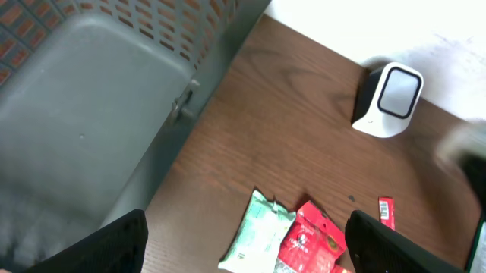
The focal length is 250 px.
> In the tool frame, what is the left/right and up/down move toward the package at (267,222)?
3.7 cm right, then 22.7 cm down
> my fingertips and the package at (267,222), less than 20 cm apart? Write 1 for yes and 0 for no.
0
